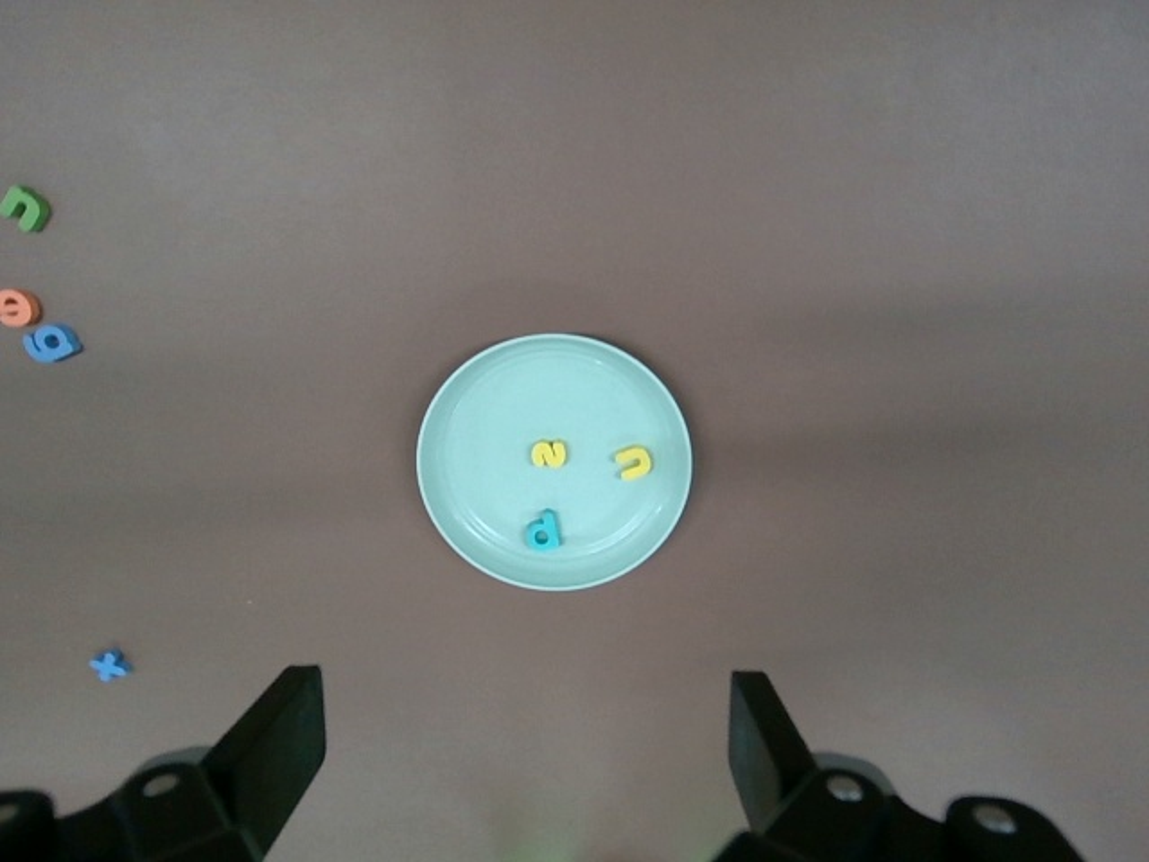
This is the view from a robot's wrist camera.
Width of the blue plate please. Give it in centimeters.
19.7 cm
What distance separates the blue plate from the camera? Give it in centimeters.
53.6 cm
